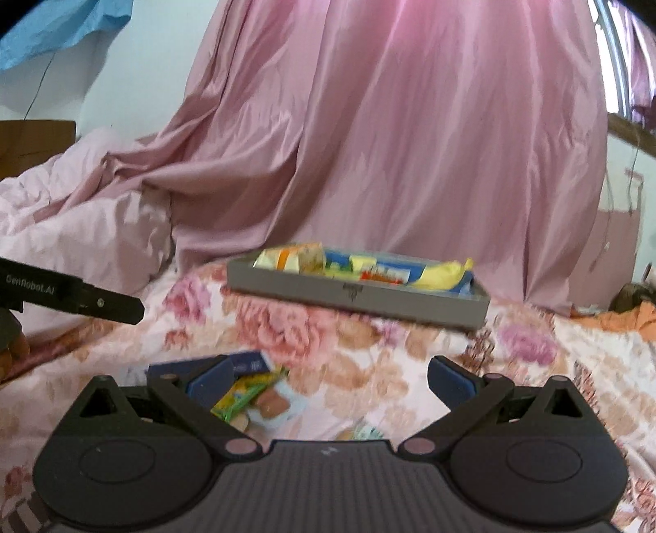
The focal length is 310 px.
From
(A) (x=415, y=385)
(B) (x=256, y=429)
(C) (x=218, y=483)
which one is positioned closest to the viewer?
(C) (x=218, y=483)

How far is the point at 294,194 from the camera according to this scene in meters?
0.582

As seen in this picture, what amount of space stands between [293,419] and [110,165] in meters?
0.619

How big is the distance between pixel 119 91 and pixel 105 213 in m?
0.869

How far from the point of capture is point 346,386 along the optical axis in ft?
1.098

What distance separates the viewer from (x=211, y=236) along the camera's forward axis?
0.568 metres

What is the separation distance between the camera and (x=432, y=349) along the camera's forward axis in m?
0.353

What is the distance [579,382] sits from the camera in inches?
11.16

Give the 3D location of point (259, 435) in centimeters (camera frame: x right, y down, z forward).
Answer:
(-6.8, 14.3, 25.9)

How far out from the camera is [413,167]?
57.5 centimetres

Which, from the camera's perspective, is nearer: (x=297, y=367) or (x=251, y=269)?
(x=297, y=367)

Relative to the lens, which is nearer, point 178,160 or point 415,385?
point 415,385

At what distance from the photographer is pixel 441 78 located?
1.623 feet

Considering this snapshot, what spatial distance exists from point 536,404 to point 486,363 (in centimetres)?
31.5

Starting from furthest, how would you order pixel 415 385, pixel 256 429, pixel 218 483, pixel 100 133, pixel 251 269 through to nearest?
pixel 100 133, pixel 251 269, pixel 415 385, pixel 256 429, pixel 218 483

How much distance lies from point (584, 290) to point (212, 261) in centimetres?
97.1

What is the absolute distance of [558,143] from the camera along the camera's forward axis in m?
0.508

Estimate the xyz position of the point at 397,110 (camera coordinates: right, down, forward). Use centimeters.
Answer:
(14.8, -38.6, 58.3)

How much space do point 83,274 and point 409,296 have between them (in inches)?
17.29

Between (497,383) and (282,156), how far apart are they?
55.6 centimetres

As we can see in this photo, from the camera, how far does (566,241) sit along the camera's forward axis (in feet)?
1.782

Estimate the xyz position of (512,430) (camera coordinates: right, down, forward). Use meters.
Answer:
(0.041, 0.033, 0.054)

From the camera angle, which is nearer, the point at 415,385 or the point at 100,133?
the point at 415,385
